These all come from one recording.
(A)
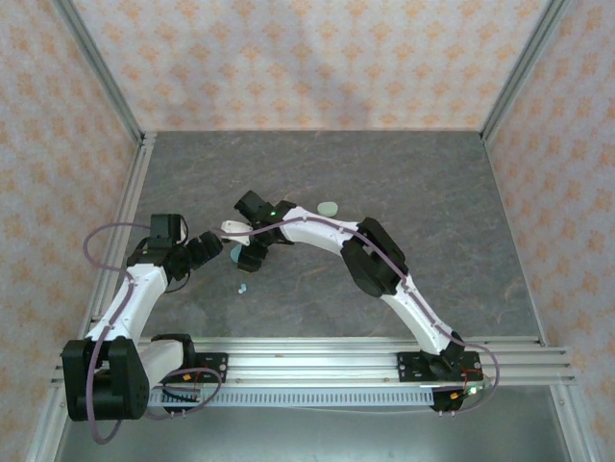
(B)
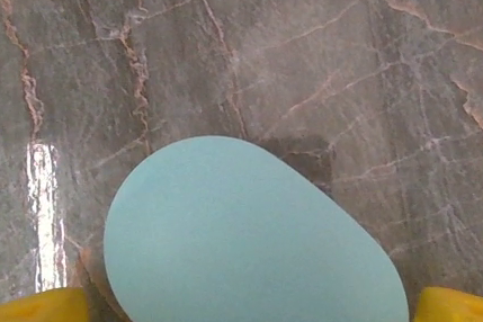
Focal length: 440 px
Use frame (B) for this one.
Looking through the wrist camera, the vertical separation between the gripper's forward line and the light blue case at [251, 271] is 2 centimetres up.
